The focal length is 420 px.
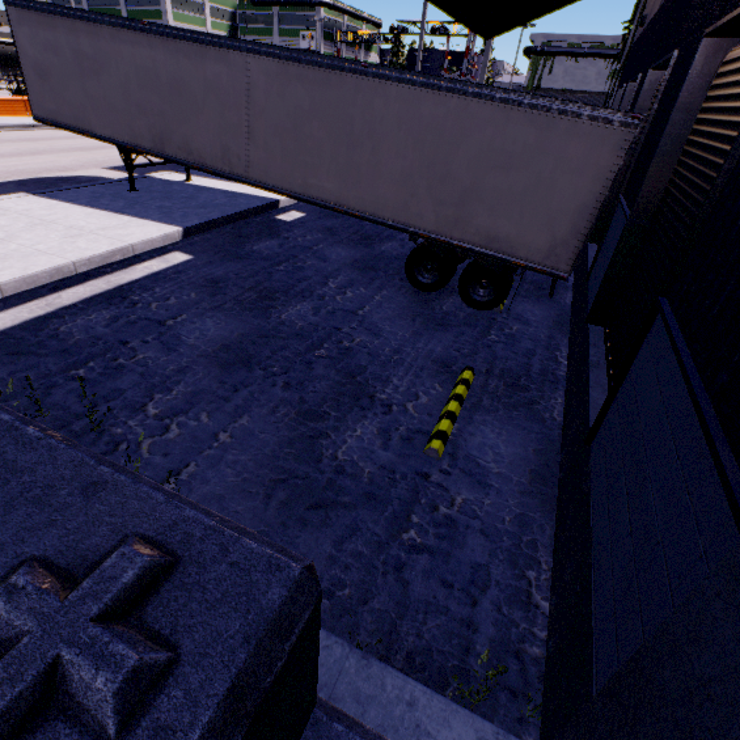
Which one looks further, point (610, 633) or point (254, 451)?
point (254, 451)

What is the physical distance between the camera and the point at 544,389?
7.18m

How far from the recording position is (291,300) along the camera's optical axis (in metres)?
8.42

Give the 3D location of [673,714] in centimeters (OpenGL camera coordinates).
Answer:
(92, -105, -133)

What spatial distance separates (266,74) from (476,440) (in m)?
8.51

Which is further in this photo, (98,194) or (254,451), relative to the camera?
(98,194)

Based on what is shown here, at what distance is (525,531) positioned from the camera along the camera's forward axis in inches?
189

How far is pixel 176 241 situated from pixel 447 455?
8.41 meters

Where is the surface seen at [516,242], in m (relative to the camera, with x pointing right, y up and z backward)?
(2.89, 2.52, -8.31)

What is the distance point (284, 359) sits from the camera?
6748mm

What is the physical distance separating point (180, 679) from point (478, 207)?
8.66m

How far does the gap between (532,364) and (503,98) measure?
468 cm

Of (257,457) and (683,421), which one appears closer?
(683,421)

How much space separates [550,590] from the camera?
3926 millimetres

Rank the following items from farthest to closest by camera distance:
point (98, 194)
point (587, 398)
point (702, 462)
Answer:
point (98, 194)
point (587, 398)
point (702, 462)

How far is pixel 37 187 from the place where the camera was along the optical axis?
12.4 metres

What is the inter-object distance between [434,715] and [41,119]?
1637 cm

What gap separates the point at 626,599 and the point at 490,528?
2.45 metres

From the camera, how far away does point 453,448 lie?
5.69m

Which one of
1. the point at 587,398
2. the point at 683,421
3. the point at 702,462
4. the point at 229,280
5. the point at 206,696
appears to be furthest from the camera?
the point at 229,280

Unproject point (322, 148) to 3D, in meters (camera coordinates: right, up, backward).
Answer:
(-1.02, 4.78, -8.91)

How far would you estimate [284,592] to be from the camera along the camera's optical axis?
1.20 m

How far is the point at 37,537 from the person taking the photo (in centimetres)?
125
